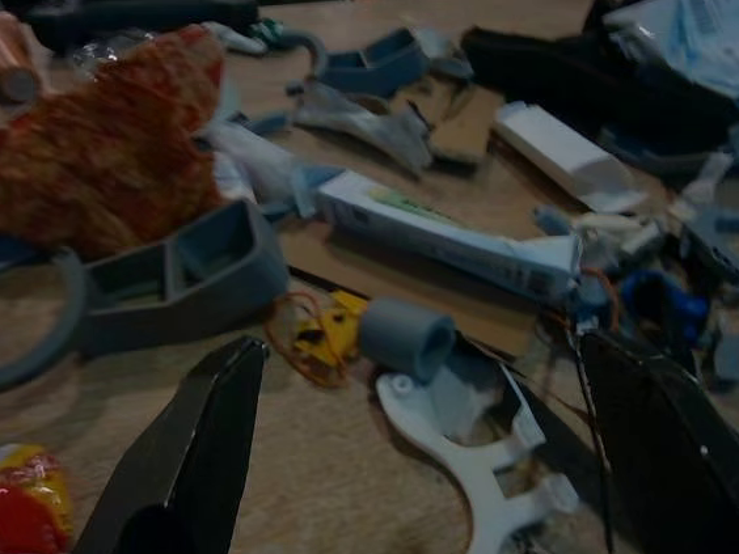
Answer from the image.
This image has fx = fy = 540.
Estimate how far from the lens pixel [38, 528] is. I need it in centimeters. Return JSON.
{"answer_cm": 15.2}
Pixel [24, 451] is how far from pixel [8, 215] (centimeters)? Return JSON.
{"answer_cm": 12.6}
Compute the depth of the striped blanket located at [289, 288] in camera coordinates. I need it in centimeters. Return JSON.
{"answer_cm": null}
